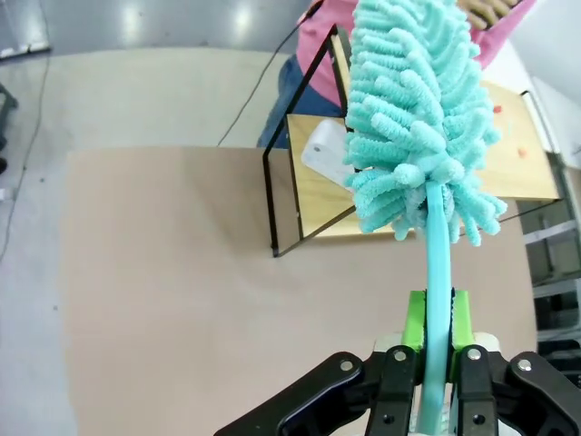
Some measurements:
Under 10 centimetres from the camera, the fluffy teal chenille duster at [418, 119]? nope
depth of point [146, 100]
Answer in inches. Looks like 57.9 inches.
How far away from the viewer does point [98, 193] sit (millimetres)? Depth: 497 millimetres.
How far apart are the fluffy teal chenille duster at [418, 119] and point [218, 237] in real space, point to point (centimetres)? My estimate is 49.4 centimetres.
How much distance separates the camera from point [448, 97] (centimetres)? Looks like 14.8 centimetres.
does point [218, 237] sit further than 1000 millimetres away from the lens nope
